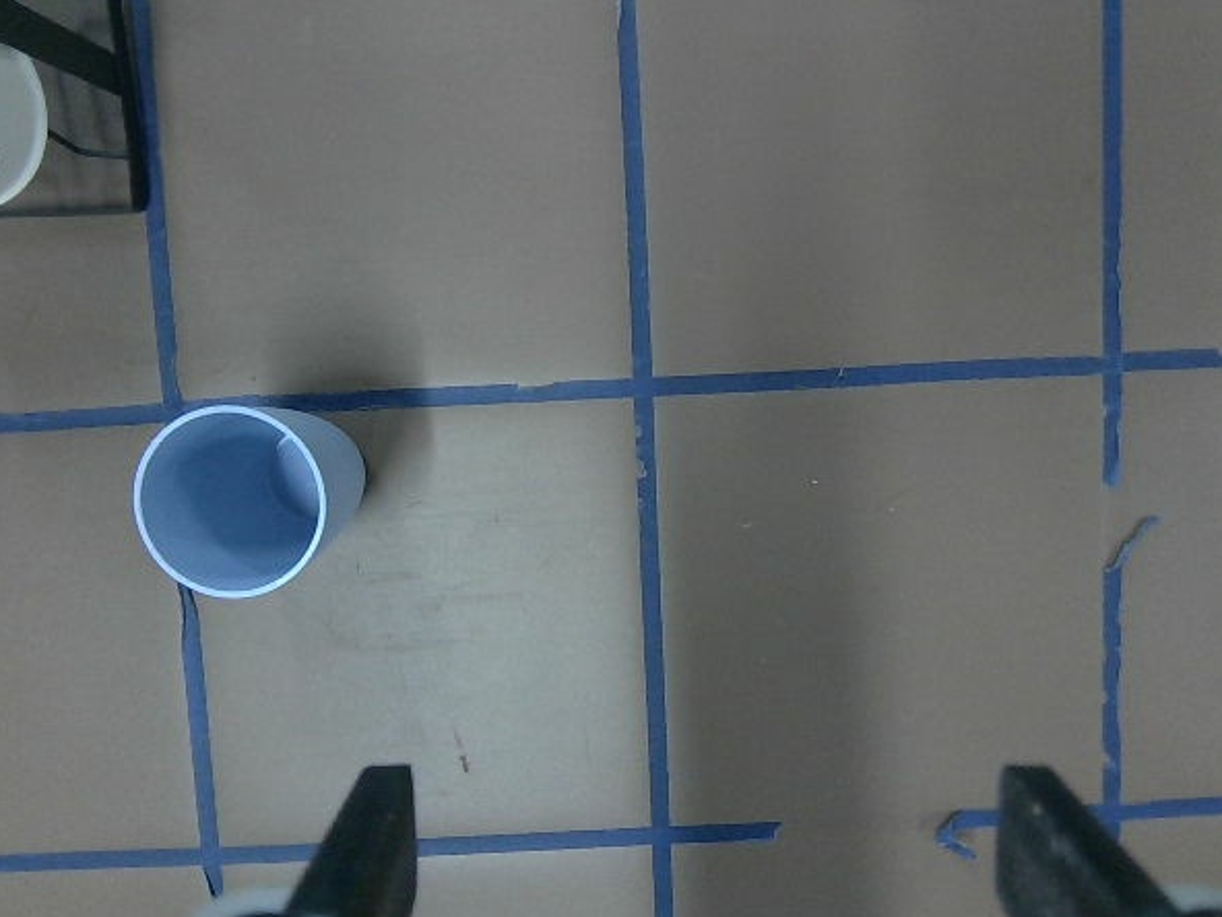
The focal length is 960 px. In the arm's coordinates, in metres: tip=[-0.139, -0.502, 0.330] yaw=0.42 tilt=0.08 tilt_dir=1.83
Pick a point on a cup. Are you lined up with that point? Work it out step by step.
Cup: at (244, 492)
Going straight down, the gripper lands at: (646, 531)
Error right in the image ≈ -0.199 m
Error up in the image ≈ 0.028 m
Image right, in the arm's axes = (cos(yaw), sin(yaw)) = (cos(0.42), sin(0.42)) = (0.913, 0.408)
Image up, in the arm's axes = (-sin(yaw), cos(yaw)) = (-0.408, 0.913)
Move = error right * image right + error up * image up = -0.199 * (0.913, 0.408) + 0.028 * (-0.408, 0.913) = (-0.193, -0.056) m
Target = tip + move = (-0.139, -0.502) + (-0.193, -0.056) = (-0.332, -0.558) m
Distance to move = sqrt((-0.193)^2 + (-0.056)^2) = 0.201 m
Lined up (within 0.02 m)? 0.201 >= 0.02, so no
